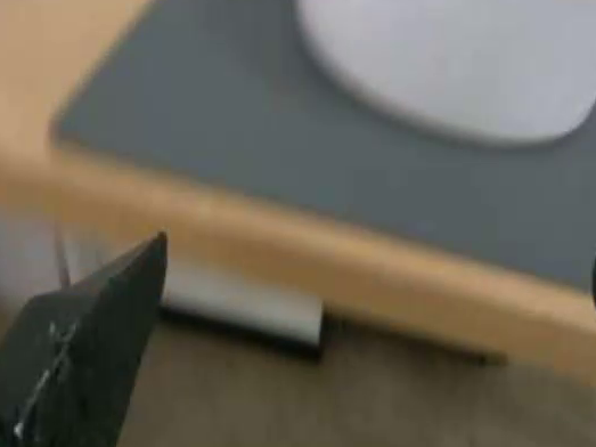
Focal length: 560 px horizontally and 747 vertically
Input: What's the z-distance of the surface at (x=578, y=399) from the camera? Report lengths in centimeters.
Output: 123.3
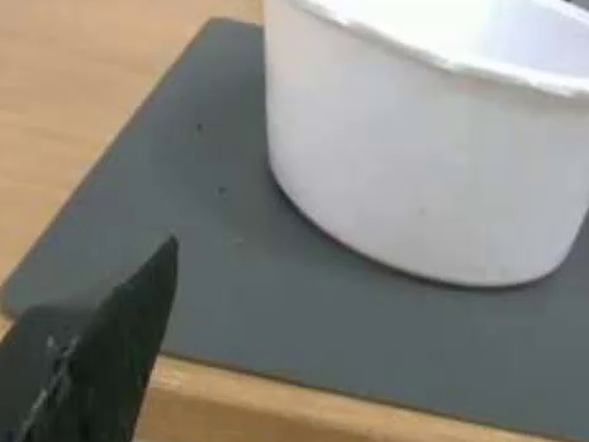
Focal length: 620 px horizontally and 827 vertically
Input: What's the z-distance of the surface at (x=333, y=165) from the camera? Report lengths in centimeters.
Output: 31.2
